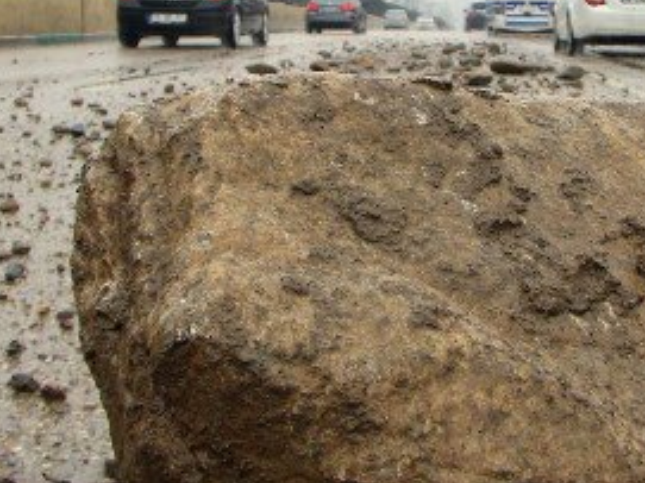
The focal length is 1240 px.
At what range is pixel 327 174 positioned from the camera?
6.49 feet

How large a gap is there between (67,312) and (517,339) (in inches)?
68.3

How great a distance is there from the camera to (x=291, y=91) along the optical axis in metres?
2.14

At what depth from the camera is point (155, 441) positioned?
1.59 meters

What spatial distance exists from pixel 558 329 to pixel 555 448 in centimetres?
26

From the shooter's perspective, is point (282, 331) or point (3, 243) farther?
point (3, 243)

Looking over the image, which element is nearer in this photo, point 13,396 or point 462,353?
point 462,353

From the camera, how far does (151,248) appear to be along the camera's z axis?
6.09ft

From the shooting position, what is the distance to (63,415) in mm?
2535

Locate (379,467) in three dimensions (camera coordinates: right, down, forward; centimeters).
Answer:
(7, 27, 152)

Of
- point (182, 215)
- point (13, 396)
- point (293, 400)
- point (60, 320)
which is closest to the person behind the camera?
point (293, 400)

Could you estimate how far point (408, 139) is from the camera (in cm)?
213

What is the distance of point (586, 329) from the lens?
1813 mm

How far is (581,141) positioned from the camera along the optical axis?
7.56 ft

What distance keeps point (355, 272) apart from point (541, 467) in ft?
1.27

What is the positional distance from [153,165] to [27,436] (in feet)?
2.23

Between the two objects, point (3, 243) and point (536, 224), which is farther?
point (3, 243)

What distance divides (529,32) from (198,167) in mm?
42561

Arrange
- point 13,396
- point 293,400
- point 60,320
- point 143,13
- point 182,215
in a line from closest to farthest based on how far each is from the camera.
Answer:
1. point 293,400
2. point 182,215
3. point 13,396
4. point 60,320
5. point 143,13

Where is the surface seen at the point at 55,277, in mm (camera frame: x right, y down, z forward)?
(-741, 98, 3583)

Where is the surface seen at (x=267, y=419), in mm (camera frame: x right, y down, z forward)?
(-65, 216, 1527)

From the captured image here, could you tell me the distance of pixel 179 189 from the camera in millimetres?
1930

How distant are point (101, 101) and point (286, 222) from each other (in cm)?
698
